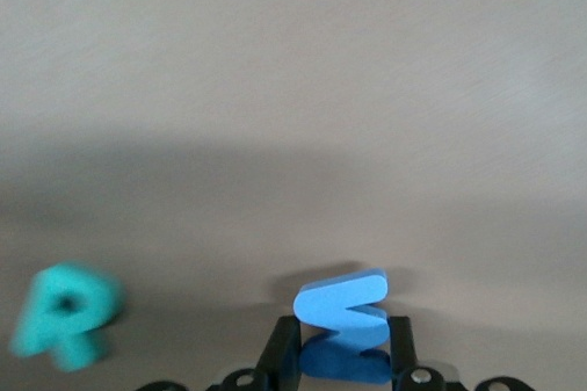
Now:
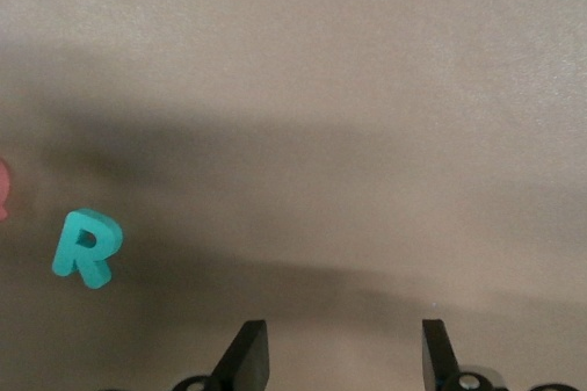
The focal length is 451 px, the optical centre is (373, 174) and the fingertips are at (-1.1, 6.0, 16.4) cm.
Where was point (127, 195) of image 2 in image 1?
[105, 244]
